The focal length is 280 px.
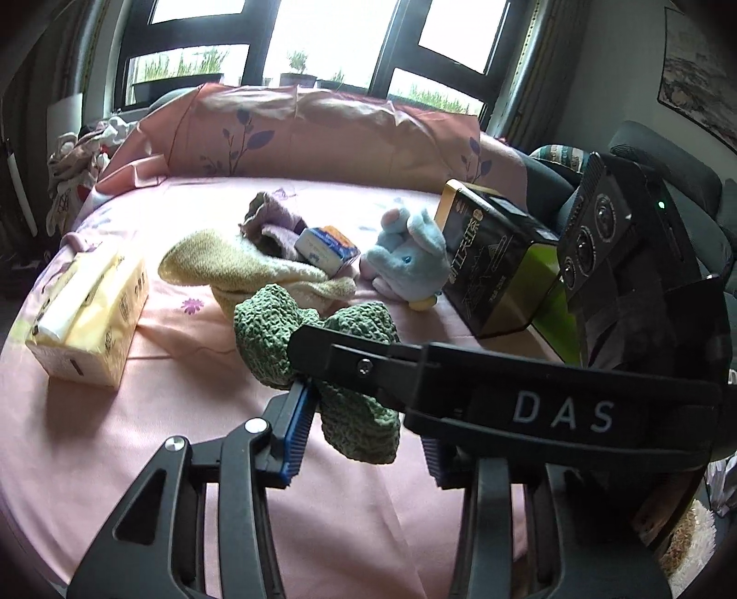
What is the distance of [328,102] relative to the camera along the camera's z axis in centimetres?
52.7

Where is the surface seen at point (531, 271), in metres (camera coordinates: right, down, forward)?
(0.153, -0.029, 0.235)

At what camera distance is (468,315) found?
0.962 ft

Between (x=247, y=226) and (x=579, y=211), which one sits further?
(x=247, y=226)

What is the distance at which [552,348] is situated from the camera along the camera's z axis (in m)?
0.29

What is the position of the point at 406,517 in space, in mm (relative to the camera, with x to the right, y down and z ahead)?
(22, 132, 135)

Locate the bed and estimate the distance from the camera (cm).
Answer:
(138, 415), 13.6 cm

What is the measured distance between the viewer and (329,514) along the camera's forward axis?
12.8cm

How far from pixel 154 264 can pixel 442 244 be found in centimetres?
31.4

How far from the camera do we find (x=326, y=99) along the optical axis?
528mm

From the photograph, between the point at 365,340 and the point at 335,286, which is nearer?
the point at 365,340

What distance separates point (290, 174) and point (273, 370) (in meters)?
0.54

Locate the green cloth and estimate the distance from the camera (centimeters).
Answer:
[271,332], 11.4 centimeters

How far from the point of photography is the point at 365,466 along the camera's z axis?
15.9cm

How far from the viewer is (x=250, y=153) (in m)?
0.51

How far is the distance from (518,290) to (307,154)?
503 millimetres

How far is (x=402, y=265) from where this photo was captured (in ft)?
0.84

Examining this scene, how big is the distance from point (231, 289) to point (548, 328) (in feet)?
1.13
